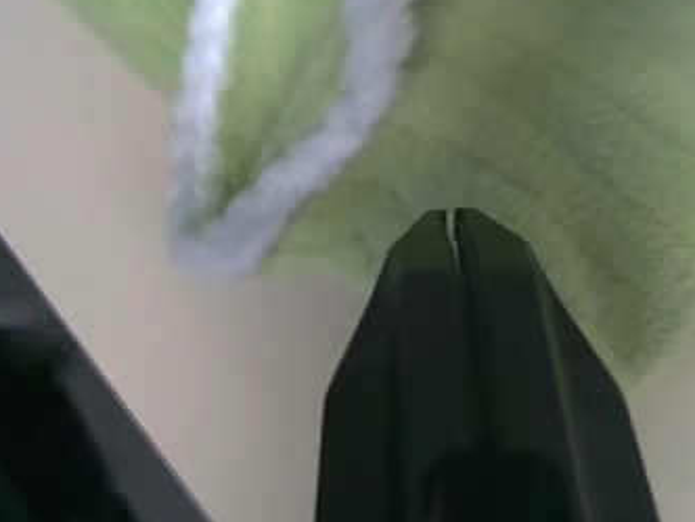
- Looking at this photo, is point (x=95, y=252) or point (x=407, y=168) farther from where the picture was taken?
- Point (x=95, y=252)
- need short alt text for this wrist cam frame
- Black gripper over fuzzy green fabric with pale trim
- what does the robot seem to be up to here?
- probably handling or folding fabric
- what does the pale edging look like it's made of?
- It looks like a soft, fluffy textile, maybe fleece or plush.
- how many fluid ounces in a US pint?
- There are 16 US fluid ounces in a US pint.
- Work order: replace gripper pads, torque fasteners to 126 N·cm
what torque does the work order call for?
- 126 N·cm
